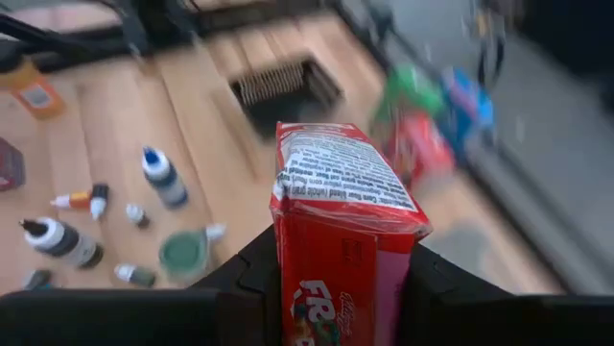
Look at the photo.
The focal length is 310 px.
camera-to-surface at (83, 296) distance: 3.5cm.
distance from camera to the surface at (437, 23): 221.1cm.
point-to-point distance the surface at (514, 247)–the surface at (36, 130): 73.3cm.
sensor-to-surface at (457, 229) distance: 45.4cm.
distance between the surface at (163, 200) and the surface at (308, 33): 44.7cm.
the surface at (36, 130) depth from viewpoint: 46.8cm.
